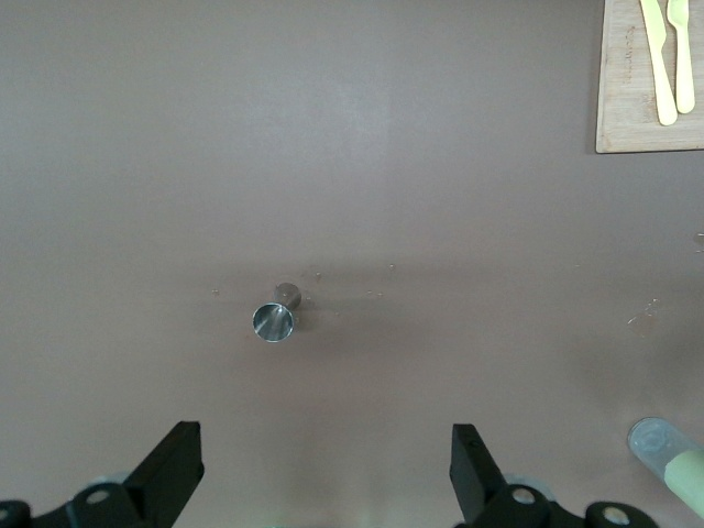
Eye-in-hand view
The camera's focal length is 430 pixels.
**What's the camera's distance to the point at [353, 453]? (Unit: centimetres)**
~66.8 cm

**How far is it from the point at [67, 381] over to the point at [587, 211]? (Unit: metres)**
~0.796 m

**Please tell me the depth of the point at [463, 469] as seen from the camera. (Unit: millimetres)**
~141 mm

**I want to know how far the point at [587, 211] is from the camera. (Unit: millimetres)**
~591 mm

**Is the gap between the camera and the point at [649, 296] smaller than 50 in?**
yes

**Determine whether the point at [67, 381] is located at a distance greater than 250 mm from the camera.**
yes

